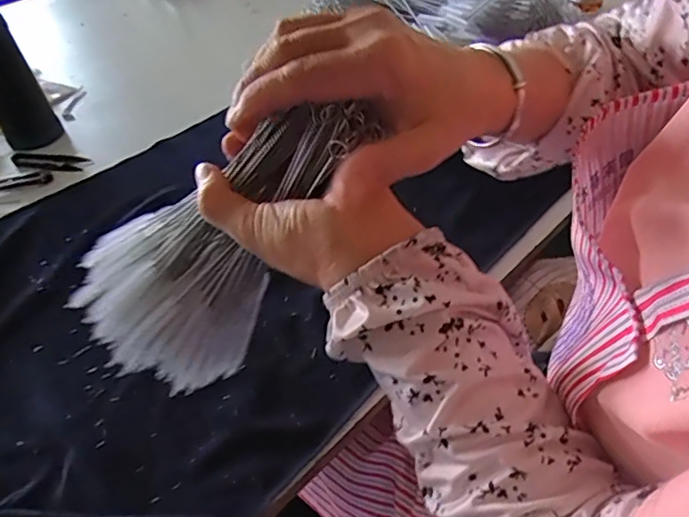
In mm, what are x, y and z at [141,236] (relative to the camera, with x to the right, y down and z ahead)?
(-123, -13, 347)

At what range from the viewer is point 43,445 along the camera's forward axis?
424 mm

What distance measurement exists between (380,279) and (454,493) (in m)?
0.105

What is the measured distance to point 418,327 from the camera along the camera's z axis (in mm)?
251

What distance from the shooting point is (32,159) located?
739 millimetres

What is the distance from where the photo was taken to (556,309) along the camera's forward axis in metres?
0.494

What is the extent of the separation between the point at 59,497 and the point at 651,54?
492mm

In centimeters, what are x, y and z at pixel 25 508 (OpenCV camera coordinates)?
(-21.3, 16.8, 38.7)

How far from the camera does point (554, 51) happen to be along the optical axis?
0.345 m

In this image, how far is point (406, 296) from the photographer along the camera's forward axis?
0.247 metres

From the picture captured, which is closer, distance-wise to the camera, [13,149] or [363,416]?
[363,416]

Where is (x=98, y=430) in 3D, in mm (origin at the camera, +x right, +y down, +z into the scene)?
(-183, 129, 428)

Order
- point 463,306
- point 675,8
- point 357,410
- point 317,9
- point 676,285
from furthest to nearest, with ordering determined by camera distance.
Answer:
point 317,9
point 357,410
point 675,8
point 463,306
point 676,285

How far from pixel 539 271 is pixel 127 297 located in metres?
0.377

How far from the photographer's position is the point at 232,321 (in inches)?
13.48

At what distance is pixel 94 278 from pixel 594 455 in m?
0.304

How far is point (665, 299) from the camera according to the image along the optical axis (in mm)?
199

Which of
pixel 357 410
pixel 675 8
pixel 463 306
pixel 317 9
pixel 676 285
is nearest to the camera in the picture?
pixel 676 285

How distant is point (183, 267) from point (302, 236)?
0.322 ft

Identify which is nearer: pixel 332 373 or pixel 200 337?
pixel 200 337

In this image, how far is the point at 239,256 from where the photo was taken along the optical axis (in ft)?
1.044

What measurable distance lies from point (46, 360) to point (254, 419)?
0.199m
